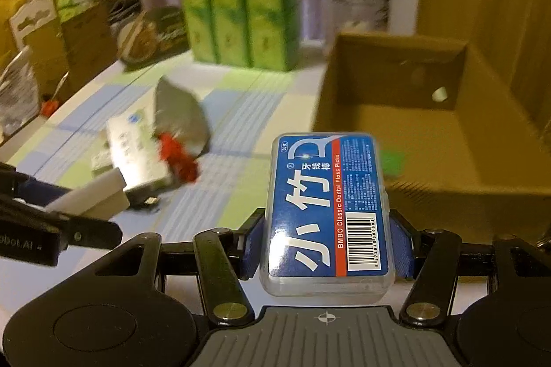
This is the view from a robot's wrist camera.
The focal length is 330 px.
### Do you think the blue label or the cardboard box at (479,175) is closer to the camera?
blue label

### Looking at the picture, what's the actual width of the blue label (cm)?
4.3

